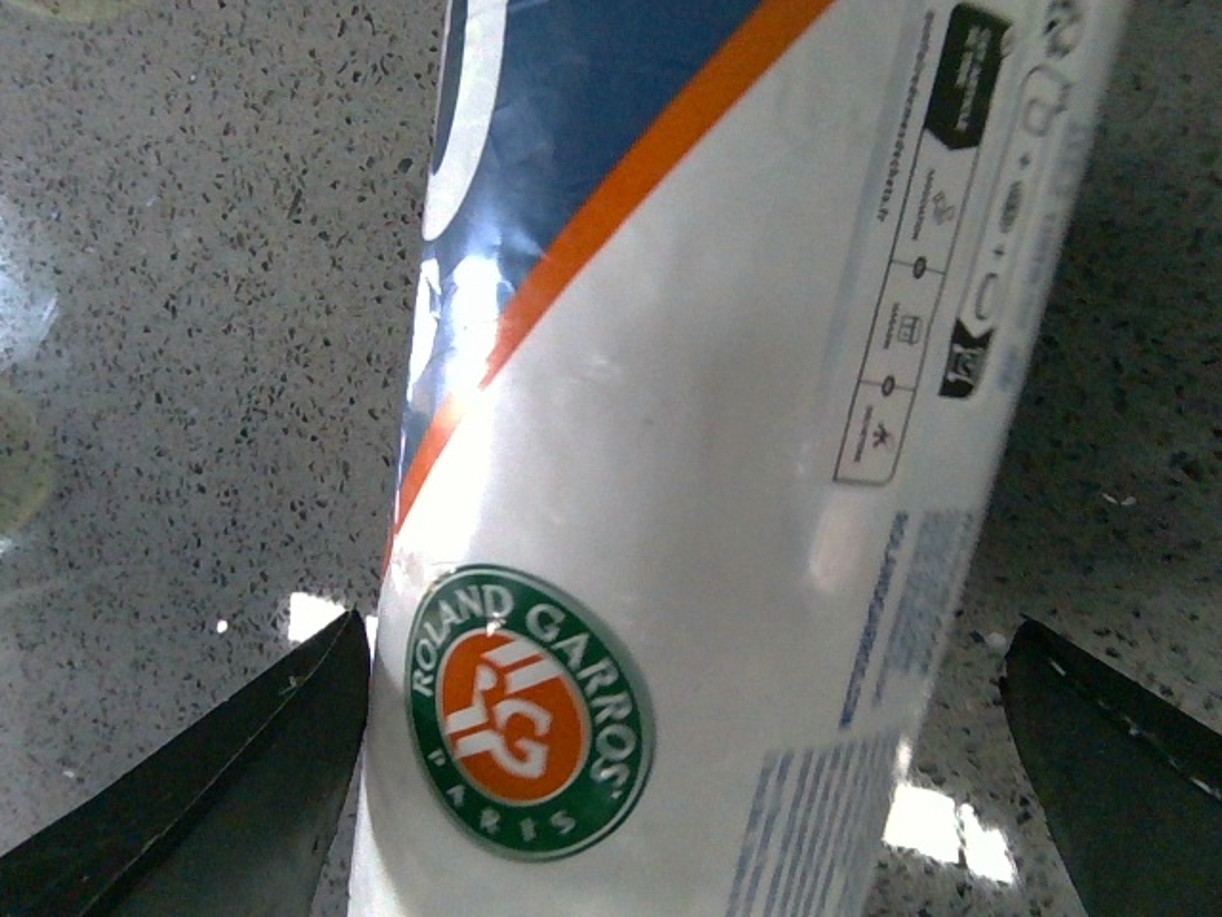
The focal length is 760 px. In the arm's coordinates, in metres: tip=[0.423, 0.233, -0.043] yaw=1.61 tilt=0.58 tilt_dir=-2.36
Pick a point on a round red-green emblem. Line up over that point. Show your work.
Round red-green emblem: at (526, 713)
Where the gripper would land: (671, 638)
Error right in the picture ≈ -0.006 m
Error up in the picture ≈ 0.000 m
Picture right, in the arm's axes = (cos(yaw), sin(yaw)) = (cos(1.61), sin(1.61)) = (-0.039, 0.999)
Picture up, in the arm's axes = (-sin(yaw), cos(yaw)) = (-0.999, -0.039)
Move = error right × picture right + error up × picture up = -0.006 × (-0.039, 0.999) + 0.000 × (-0.999, -0.039) = (0.000, -0.006) m
Target = tip + move = (0.423, 0.233) + (0.000, -0.006) = (0.423, 0.227) m
Distance to move = √(0.000² + (-0.006)²) = 0.006 m
Lined up before moving (within 0.02 m)? 0.006 < 0.02, so yes
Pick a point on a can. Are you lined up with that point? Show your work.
Can: at (745, 383)
Where the gripper would land: (671, 638)
Error right in the picture ≈ 0.014 m
Error up in the picture ≈ 0.033 m
Picture right, in the arm's axes = (cos(yaw), sin(yaw)) = (cos(1.61), sin(1.61)) = (-0.039, 0.999)
Picture up, in the arm's axes = (-sin(yaw), cos(yaw)) = (-0.999, -0.039)
Move = error right × picture right + error up × picture up = 0.014 × (-0.039, 0.999) + 0.033 × (-0.999, -0.039) = (-0.034, 0.013) m
Target = tip + move = (0.423, 0.233) + (-0.034, 0.013) = (0.389, 0.246) m
Distance to move = √((-0.034)² + 0.013²) = 0.036 m
Lined up (within 0.02 m)? 0.036 ≥ 0.02, so no
